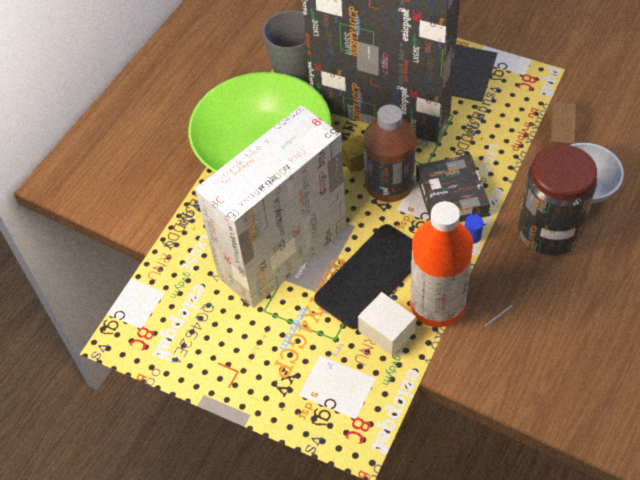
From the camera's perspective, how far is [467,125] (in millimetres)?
1365

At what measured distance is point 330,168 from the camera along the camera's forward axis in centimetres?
115.5

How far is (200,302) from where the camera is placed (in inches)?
48.41

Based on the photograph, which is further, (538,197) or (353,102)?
(353,102)

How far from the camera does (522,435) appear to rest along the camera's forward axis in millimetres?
1119

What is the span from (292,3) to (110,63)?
0.292 metres

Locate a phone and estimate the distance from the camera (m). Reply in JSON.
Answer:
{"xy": [367, 275], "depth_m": 1.229}

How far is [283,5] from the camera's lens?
59.81 inches

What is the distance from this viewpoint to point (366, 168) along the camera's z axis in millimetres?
1272

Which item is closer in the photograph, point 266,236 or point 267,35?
point 266,236

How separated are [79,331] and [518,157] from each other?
0.845 m

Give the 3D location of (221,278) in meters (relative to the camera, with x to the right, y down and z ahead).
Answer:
(-0.123, 0.048, 1.239)

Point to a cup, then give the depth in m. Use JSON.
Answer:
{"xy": [287, 35], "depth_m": 1.393}

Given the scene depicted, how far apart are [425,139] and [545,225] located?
239mm

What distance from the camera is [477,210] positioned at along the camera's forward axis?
126.1 centimetres

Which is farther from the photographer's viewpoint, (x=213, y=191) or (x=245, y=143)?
(x=245, y=143)

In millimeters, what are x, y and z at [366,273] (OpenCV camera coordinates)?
(58, 42, 1230)

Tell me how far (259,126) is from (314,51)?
0.142 metres

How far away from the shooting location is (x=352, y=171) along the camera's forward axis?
132.7 centimetres
